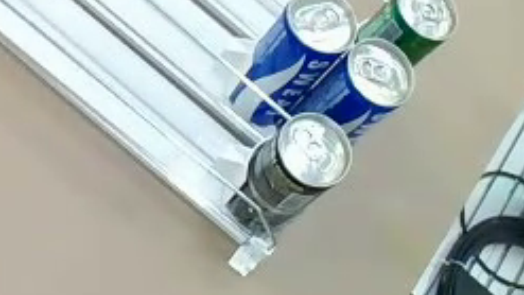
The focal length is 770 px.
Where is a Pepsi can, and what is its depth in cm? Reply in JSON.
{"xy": [368, 88], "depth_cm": 50.8}
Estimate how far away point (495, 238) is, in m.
0.879
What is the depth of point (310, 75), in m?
0.533
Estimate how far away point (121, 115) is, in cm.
57.8
